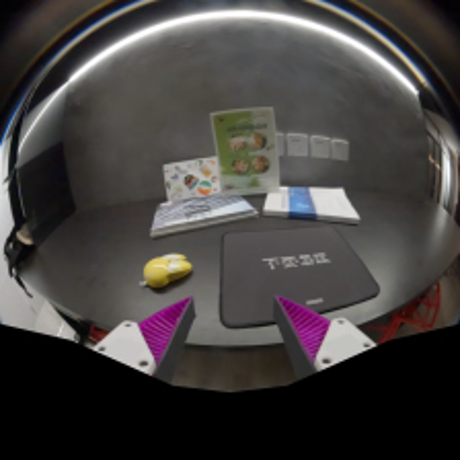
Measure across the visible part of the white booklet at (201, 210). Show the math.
True size ~ 30.7 cm
Endpoints: (152, 222), (246, 201)
Apparent size = sqrt((246 - 152)**2 + (222 - 201)**2) = 96 px
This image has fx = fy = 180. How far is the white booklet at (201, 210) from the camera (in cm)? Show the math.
Distance = focal length * true size / apparent size = 180 * 30.7 / 96 = 57.6 cm
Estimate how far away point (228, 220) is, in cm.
49.5
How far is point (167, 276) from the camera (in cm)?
29.6
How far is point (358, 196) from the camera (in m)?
0.638
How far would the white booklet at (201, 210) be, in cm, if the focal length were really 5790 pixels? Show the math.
Distance = focal length * true size / apparent size = 5790 * 30.7 / 96 = 1851.6 cm
